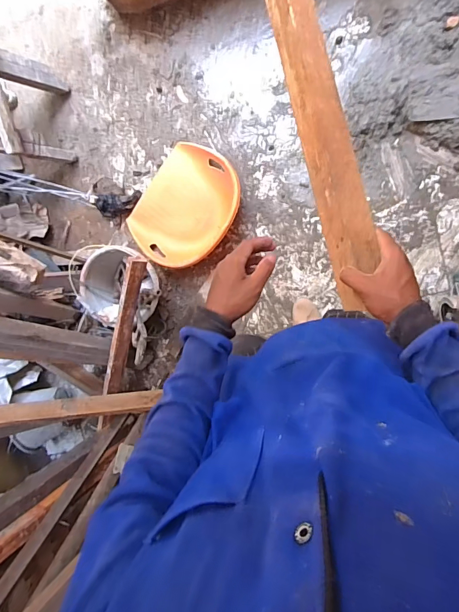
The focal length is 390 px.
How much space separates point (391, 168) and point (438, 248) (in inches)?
13.16

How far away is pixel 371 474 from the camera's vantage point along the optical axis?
0.905 ft

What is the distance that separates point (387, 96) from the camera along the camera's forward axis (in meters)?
1.319

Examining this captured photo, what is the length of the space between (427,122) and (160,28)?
1069 millimetres

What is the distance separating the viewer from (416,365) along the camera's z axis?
45.2 centimetres

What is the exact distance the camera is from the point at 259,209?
1.489 m

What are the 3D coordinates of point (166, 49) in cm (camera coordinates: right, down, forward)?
(-24.8, -100.4, 151.8)

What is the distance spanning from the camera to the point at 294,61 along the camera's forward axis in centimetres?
55.4

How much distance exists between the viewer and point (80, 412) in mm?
1311

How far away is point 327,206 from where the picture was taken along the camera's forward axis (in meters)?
0.542

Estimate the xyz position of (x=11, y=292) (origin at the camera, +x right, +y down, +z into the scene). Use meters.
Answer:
(-0.790, -0.049, 1.400)

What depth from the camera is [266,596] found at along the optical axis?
20.3cm

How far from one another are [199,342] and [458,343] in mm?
304

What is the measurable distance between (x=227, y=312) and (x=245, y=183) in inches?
43.52

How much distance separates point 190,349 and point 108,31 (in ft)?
5.435

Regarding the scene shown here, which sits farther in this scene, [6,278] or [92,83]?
[92,83]

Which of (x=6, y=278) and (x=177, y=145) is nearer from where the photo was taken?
(x=6, y=278)

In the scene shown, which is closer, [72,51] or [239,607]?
[239,607]

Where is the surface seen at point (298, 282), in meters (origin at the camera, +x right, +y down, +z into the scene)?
(0.263, -0.088, 1.473)

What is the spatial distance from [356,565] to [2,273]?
136.3 cm

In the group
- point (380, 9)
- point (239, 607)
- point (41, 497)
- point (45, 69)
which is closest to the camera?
point (239, 607)

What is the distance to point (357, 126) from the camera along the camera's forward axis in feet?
4.457

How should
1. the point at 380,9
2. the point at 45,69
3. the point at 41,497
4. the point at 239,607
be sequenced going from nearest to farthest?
the point at 239,607
the point at 41,497
the point at 380,9
the point at 45,69
